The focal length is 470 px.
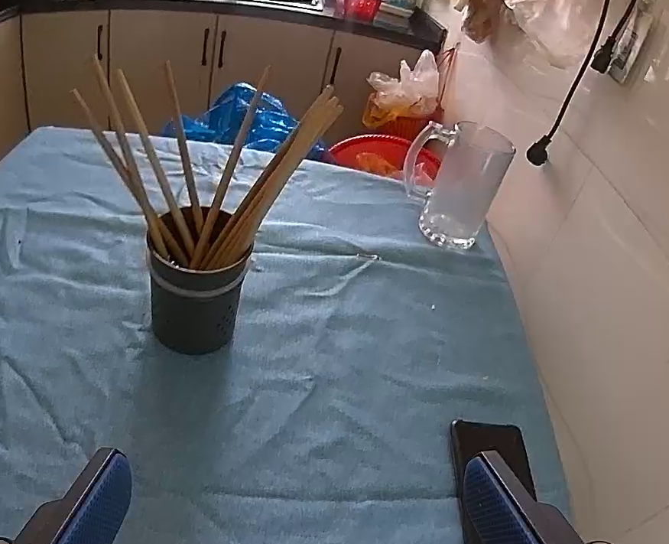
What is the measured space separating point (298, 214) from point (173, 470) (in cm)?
34.9

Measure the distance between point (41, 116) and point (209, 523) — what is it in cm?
172.5

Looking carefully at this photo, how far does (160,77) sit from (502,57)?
3.519ft

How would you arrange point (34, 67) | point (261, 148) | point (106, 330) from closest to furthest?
point (106, 330)
point (261, 148)
point (34, 67)

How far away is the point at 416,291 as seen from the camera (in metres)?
0.512

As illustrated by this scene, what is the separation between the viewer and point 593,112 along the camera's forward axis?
1.982 ft

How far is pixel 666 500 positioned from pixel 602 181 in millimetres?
422

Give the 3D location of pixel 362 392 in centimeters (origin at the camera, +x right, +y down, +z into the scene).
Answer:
(2.4, 10.2, 39.3)

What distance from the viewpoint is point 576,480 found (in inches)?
20.24

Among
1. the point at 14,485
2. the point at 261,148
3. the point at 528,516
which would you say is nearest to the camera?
the point at 528,516

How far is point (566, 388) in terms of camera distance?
590 mm

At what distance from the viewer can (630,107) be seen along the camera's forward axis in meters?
0.523

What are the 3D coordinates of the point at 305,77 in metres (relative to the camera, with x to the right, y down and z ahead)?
(-0.084, -0.634, 1.435)

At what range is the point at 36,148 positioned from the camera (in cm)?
56.3

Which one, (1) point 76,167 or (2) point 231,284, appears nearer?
(2) point 231,284

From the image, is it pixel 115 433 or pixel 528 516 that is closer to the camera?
pixel 528 516

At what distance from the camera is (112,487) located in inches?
3.68

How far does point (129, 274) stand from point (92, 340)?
8.7cm

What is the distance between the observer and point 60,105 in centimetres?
142.6

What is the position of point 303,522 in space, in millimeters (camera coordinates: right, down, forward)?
(-19, 173, 292)

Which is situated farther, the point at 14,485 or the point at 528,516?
the point at 14,485

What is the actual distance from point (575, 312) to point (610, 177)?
19.8 cm

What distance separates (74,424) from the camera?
0.983ft
